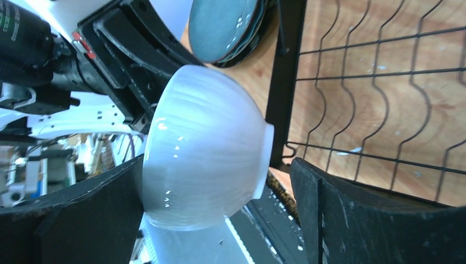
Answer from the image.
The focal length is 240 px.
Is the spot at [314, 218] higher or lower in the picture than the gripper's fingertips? Lower.
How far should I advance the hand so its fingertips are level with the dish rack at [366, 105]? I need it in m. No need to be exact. 0.12 m.
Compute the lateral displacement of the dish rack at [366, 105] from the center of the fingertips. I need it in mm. Right 171 mm.
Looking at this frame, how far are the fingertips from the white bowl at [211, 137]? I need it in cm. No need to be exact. 3 cm.
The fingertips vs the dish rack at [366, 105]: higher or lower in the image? Lower.
